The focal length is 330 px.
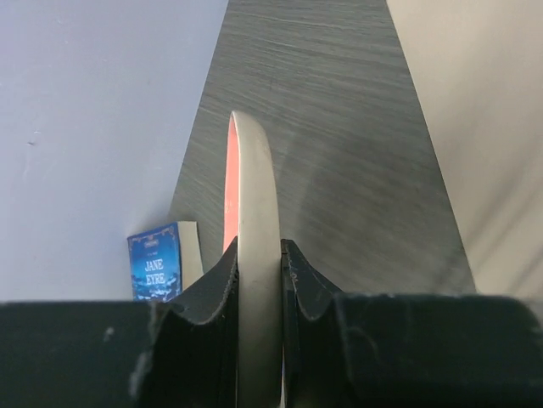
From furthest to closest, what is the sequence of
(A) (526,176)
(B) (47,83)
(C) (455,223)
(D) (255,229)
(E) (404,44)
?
(B) (47,83), (E) (404,44), (C) (455,223), (A) (526,176), (D) (255,229)

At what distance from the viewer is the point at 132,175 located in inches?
18.26

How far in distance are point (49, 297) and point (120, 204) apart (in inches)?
6.39

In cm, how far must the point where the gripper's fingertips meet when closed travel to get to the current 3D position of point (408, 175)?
17.6

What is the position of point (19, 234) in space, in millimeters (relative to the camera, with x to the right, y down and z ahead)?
(-306, 34, 398)

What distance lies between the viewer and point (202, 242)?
1.455 feet

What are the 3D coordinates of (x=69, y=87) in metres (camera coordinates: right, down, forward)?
(-0.224, -0.130, 0.364)

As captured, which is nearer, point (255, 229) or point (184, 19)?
point (255, 229)

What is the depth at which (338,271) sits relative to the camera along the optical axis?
12.41 inches

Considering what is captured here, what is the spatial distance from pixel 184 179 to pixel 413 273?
32.4 cm

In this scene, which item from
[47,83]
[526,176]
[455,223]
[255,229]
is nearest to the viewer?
[255,229]

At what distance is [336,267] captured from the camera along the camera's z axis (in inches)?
12.44

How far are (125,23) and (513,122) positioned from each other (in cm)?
39.1

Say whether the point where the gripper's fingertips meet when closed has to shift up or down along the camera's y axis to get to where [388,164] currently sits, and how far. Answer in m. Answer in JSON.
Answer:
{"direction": "up", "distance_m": 0.054}

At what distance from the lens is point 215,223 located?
42.7 cm

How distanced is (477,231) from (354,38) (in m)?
0.199

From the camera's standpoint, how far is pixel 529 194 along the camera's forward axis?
0.220m

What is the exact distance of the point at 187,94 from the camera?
17.93 inches

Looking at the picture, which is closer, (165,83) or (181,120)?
(165,83)

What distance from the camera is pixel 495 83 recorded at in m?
0.232

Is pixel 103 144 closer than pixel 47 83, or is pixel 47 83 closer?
pixel 47 83

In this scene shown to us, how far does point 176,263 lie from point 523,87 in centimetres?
38.7

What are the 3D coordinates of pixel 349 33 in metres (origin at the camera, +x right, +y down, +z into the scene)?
(0.072, -0.161, 0.309)

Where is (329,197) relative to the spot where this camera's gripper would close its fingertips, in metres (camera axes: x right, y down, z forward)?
(0.058, -0.026, 0.171)

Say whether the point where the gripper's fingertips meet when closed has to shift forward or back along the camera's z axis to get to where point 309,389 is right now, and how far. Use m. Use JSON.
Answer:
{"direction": "back", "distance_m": 0.089}

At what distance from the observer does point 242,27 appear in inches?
15.67

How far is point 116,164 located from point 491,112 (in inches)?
16.42
